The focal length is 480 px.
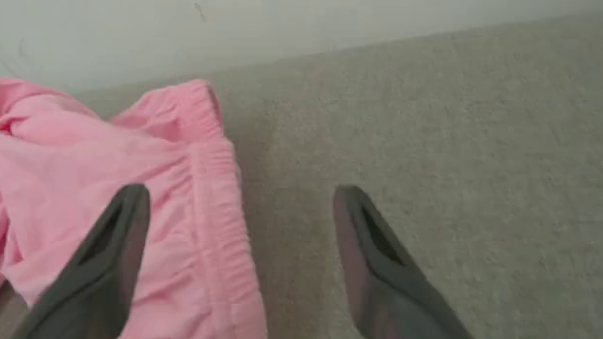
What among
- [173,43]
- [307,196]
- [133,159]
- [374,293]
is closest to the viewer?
[374,293]

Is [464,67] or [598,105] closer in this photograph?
[598,105]

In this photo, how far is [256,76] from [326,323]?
19.8 centimetres

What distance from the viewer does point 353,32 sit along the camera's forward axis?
0.46 metres

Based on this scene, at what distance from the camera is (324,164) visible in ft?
0.82

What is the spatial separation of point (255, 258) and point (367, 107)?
0.373 ft

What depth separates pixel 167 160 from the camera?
7.11 inches

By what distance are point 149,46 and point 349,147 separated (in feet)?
1.05

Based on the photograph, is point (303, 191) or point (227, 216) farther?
point (303, 191)

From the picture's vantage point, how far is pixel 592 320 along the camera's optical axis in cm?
17.3

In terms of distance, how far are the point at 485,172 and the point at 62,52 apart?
46.4cm

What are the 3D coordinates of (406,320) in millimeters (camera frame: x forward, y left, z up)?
(81, -16, -24)

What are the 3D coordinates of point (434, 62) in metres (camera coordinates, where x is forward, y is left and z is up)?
(0.302, -0.080, 0.066)

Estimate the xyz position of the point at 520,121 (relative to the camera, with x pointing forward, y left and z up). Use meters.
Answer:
(0.246, -0.105, 0.024)

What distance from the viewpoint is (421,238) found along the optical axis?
0.678ft

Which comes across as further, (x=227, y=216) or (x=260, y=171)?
(x=260, y=171)

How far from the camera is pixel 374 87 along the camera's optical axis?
0.29 m

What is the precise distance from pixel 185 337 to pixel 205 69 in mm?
393

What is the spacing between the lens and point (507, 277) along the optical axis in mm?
188

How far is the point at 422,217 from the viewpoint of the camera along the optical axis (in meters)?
0.21

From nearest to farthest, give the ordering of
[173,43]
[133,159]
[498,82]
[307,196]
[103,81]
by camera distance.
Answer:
1. [133,159]
2. [307,196]
3. [498,82]
4. [173,43]
5. [103,81]

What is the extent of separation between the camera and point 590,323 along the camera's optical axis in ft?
0.56

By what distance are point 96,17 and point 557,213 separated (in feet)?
1.45
